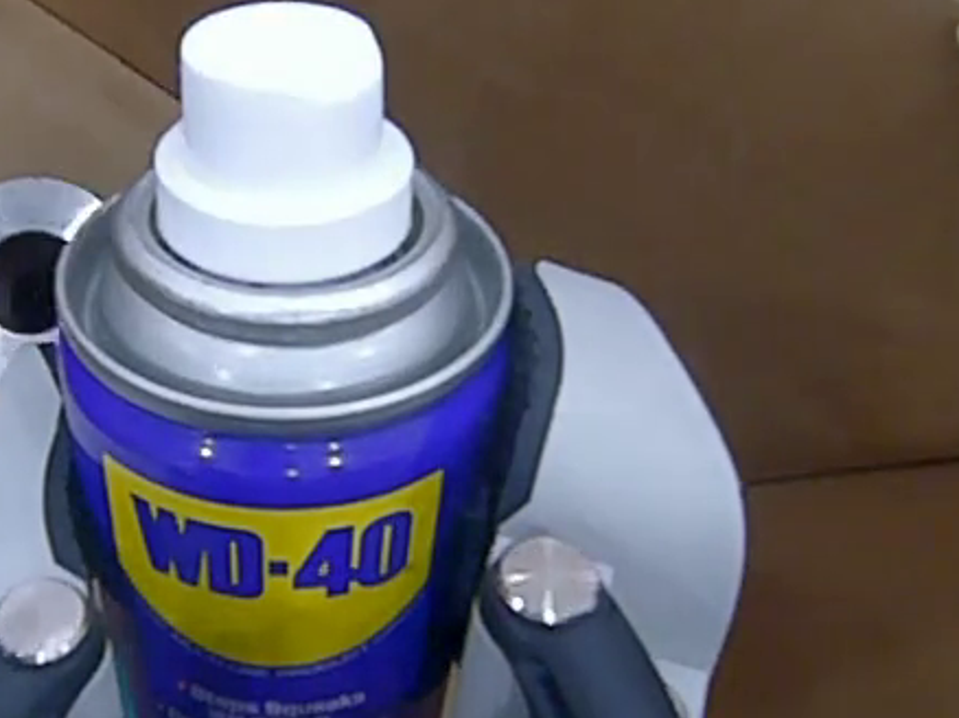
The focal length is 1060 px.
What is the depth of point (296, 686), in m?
0.10
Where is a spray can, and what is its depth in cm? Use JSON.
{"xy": [283, 318], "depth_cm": 8.3}
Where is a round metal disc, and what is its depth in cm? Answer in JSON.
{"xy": [20, 206], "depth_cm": 20.5}
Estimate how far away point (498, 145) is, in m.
0.16
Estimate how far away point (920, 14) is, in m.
0.09
